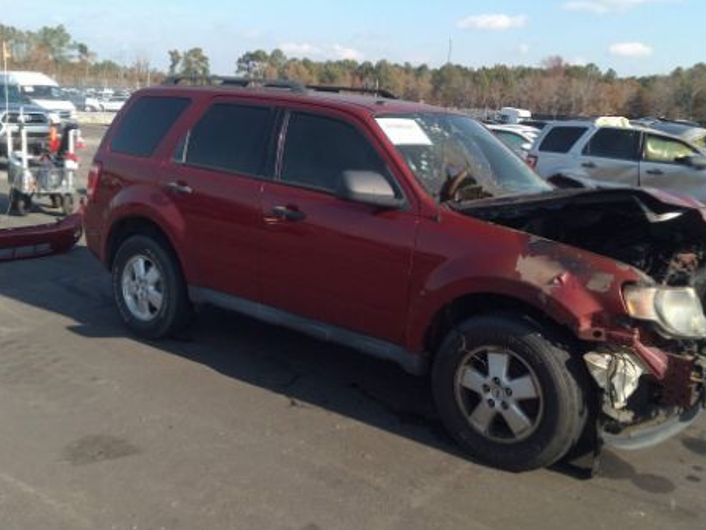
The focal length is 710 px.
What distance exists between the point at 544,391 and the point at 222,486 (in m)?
1.62

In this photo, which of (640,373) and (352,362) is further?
(352,362)

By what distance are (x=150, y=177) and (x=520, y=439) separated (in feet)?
10.7

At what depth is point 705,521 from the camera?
10.9 ft

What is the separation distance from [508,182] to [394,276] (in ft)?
3.92

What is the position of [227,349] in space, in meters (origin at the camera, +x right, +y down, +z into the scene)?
(-0.92, 0.62, 5.28)

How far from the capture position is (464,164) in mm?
4472

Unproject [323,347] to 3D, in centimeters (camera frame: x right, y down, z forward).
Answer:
(-22, 62, 540)

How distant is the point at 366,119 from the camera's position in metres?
4.32

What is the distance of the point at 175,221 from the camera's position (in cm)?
511

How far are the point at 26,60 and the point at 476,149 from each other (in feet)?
267

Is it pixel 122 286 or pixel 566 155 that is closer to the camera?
pixel 122 286

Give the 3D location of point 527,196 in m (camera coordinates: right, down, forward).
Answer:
(1.09, -0.43, 4.44)

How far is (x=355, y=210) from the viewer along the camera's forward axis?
164 inches

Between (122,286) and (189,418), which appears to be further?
(122,286)

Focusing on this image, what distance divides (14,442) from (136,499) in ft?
3.07

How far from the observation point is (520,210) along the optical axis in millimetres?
3944

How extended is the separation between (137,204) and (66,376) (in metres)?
1.35

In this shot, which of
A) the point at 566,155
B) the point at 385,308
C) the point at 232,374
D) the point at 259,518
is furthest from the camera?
the point at 566,155

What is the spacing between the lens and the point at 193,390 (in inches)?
179

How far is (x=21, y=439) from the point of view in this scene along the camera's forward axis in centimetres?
386

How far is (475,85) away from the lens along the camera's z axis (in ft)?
253

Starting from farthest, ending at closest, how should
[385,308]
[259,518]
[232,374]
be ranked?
[232,374] > [385,308] > [259,518]
